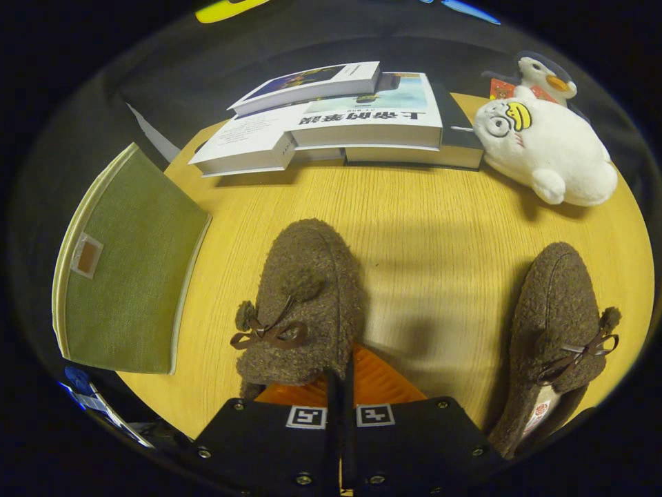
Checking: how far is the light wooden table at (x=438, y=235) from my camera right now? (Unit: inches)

Somewhere near 7.6 inches.

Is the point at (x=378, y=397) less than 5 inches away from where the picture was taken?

Yep.

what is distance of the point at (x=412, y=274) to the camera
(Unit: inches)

Looks like 7.3 inches.

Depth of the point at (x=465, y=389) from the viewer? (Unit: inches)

Depth: 4.9 inches.

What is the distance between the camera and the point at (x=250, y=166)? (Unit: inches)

Somewhere near 9.6 inches.

